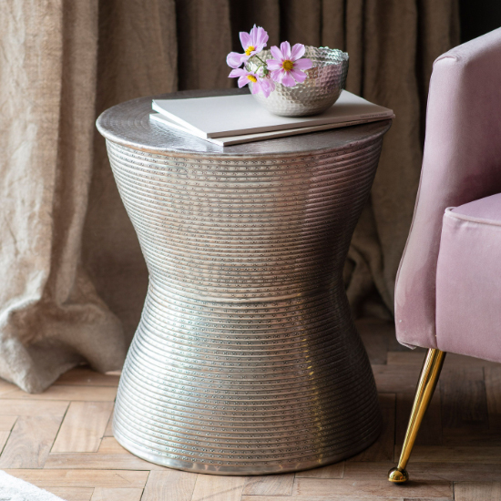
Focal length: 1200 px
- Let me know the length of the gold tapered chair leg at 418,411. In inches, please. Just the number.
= 6.9
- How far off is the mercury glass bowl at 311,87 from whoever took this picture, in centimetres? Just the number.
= 147.7
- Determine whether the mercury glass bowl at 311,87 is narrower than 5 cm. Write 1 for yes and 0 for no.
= 0
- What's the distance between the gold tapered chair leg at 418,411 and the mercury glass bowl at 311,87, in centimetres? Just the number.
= 42.4
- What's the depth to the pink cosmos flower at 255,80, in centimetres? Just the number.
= 146.9
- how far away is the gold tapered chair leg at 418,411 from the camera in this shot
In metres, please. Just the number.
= 1.503
